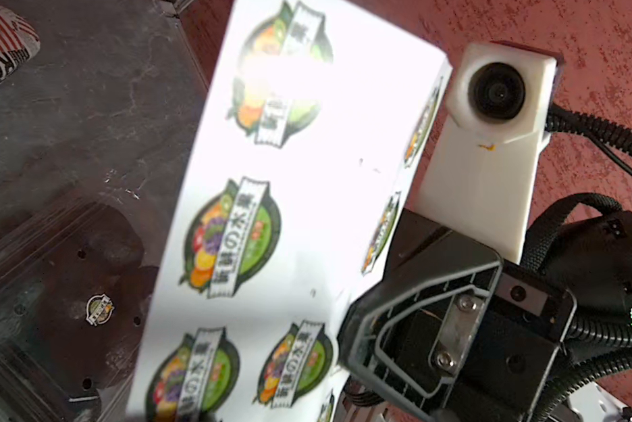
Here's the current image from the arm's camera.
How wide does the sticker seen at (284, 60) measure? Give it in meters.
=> About 0.017 m.
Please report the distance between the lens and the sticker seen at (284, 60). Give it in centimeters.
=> About 8.7 cm from the camera.
